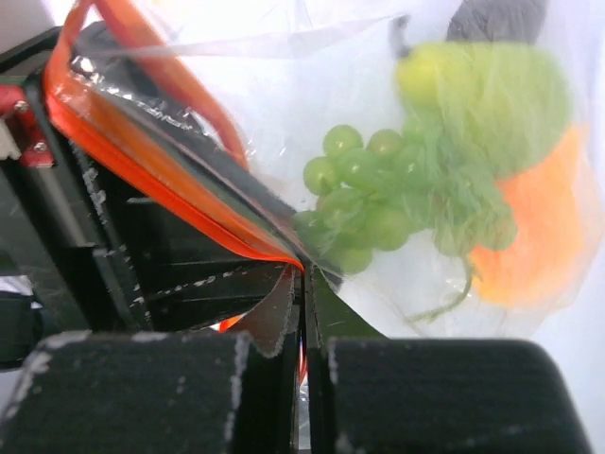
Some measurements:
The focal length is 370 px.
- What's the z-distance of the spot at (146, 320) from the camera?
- 5.4 in
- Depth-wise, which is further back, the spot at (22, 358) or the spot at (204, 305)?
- The spot at (22, 358)
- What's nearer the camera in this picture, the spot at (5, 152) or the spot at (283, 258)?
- The spot at (5, 152)
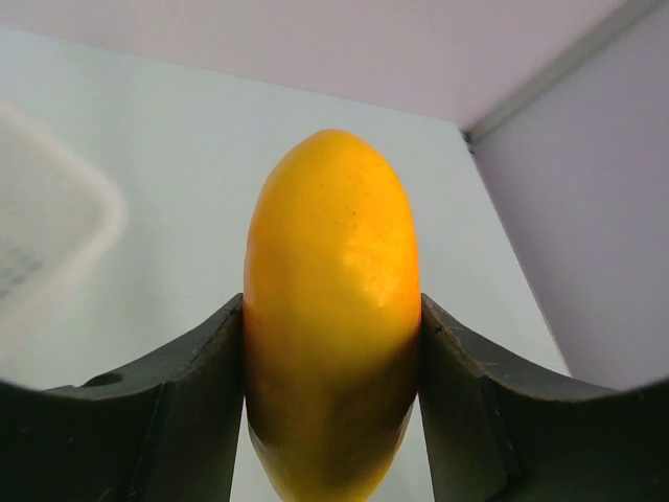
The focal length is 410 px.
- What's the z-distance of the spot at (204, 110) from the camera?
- 19.3 in
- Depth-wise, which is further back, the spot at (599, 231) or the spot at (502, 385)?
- The spot at (599, 231)
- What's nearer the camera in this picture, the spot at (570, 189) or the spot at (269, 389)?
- The spot at (269, 389)
